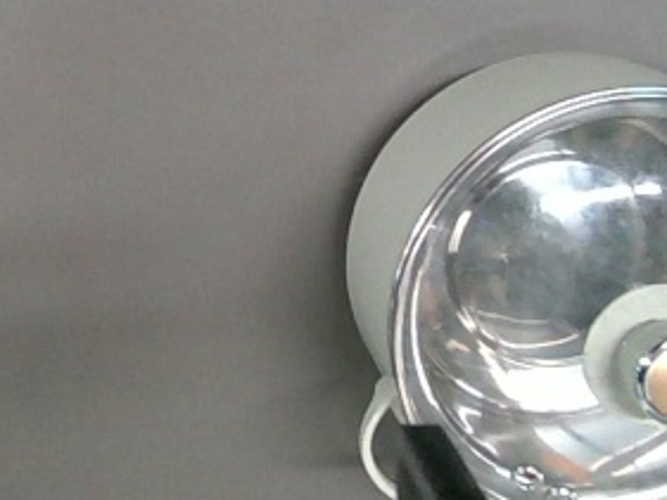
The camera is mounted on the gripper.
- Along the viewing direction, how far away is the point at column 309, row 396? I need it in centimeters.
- Depth: 63.3 cm.
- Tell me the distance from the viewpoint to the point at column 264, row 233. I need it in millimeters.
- I'd estimate 592 mm.
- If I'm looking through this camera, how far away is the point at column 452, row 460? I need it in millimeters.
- 145 mm or so.
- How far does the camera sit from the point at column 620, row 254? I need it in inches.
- I'd estimate 23.3 in.
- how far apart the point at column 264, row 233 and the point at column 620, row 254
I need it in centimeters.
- Roughly 21.4 cm.
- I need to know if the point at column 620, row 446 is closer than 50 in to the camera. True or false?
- true
